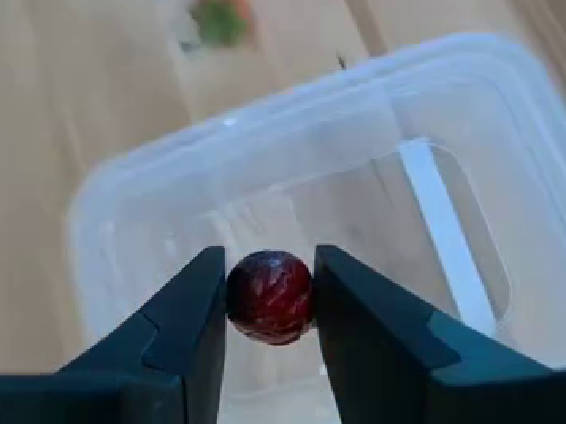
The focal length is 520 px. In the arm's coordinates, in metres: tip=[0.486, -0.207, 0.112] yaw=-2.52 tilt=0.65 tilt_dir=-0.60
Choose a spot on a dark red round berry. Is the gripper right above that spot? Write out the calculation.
Dark red round berry: at (268, 296)
Spot straight below the gripper: (271, 270)
Offset right in the picture ≈ 0.001 m
Offset up in the picture ≈ -0.006 m
Picture right, in the arm's axes = (cos(yaw), sin(yaw)) = (cos(-2.52), sin(-2.52)) = (-0.813, -0.582)
Picture up, in the arm's axes = (-sin(yaw), cos(yaw)) = (0.582, -0.813)
Move = offset right * picture right + offset up * picture up = 0.001 * (-0.813, -0.582) + (-0.006) * (0.582, -0.813) = (-0.004, 0.004) m
Goal = tip + move = (0.486, -0.207) + (-0.004, 0.004) = (0.482, -0.203) m
Length of the move = sqrt((-0.004)^2 + 0.004^2) = 0.006 m
Lined up (within 0.02 m)? 0.006 < 0.02, so yes
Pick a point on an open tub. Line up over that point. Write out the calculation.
Open tub: at (360, 210)
Spot straight below the gripper: (271, 270)
Offset right in the picture ≈ 0.020 m
Offset up in the picture ≈ 0.033 m
Picture right, in the arm's axes = (cos(yaw), sin(yaw)) = (cos(-2.52), sin(-2.52)) = (-0.813, -0.582)
Picture up, in the arm's axes = (-sin(yaw), cos(yaw)) = (0.582, -0.813)
Move = offset right * picture right + offset up * picture up = 0.020 * (-0.813, -0.582) + 0.033 * (0.582, -0.813) = (0.003, -0.038) m
Goal = tip + move = (0.486, -0.207) + (0.003, -0.038) = (0.489, -0.245) m
Length of the move = sqrt(0.003^2 + (-0.038)^2) = 0.038 m
Lined up already (within 0.02 m)? 0.038 >= 0.02, so no
